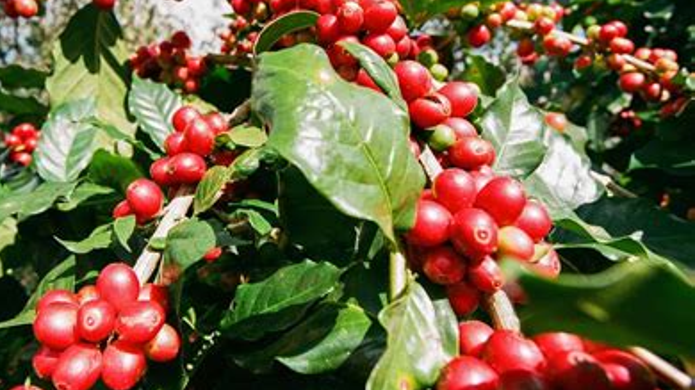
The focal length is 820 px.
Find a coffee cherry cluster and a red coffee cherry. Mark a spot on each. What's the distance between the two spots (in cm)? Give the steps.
Coffee cherry cluster: at (104, 332), depth ~ 24.2 cm
Red coffee cherry: at (628, 373), depth ~ 18.7 cm
Gap in the image plane ~ 13.1 cm
Depth gap = 24.2 - 18.7 = 5.5 cm
Total distance = sqrt(gap in the image plane**2 + depth gap**2) = sqrt(13.1**2 + 5.5**2) = 14.2 cm
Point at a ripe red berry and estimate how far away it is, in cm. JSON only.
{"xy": [512, 353], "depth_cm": 19.5}
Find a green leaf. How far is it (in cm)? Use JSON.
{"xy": [339, 136], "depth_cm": 21.9}
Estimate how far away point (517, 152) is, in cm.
32.3
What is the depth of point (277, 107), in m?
0.217
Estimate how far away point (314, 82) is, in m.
0.223
